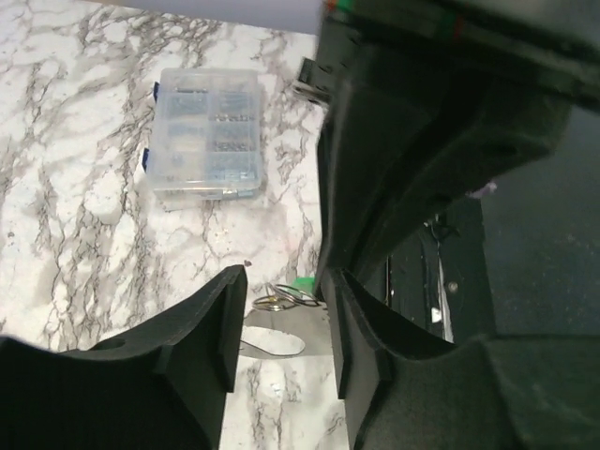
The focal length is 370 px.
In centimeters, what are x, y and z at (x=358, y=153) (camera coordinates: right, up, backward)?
(1.6, 2.2, -10.7)

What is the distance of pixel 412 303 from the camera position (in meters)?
0.430

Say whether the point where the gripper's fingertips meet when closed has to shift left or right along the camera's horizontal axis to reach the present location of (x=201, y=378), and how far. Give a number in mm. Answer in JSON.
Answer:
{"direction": "left", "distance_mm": 20}

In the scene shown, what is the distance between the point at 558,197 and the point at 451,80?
0.549 metres

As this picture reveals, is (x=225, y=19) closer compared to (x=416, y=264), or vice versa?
(x=416, y=264)

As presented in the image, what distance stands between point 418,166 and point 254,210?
371mm

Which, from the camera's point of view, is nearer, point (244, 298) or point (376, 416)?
point (376, 416)

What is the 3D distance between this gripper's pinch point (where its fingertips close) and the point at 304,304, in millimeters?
30

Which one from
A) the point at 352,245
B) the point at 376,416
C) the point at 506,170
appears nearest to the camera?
the point at 376,416

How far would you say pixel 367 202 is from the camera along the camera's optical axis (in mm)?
125

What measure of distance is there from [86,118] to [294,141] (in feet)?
0.972

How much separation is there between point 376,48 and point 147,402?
8.3 centimetres

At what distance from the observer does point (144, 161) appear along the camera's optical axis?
43.6 cm

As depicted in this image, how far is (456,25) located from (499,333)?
0.423 meters

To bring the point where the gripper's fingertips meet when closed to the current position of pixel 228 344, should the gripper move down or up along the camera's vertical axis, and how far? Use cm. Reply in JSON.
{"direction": "down", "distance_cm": 2.1}

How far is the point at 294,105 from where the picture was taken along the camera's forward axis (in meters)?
0.564

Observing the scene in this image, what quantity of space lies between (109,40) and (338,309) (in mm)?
662

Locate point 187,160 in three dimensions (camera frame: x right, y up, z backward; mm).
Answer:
(-144, 85, -455)

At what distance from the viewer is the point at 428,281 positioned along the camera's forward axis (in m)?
0.444

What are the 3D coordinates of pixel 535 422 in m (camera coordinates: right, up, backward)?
(0.019, -0.016, -0.030)

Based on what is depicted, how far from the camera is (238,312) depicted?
142 millimetres

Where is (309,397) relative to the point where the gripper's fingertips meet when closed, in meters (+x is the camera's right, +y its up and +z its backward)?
(0.013, -0.151, -0.220)

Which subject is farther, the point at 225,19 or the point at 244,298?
the point at 225,19

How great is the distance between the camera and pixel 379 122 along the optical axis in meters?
0.091

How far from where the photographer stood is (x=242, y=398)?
1.190 ft

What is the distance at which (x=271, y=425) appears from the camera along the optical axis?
354 millimetres

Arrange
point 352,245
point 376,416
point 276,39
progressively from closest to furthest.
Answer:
point 376,416, point 352,245, point 276,39
